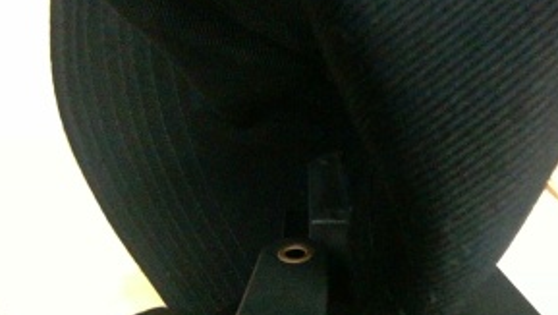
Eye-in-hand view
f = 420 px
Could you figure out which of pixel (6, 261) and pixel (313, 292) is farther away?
pixel (6, 261)
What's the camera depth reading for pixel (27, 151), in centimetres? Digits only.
25.8
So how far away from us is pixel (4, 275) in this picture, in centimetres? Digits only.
24.6
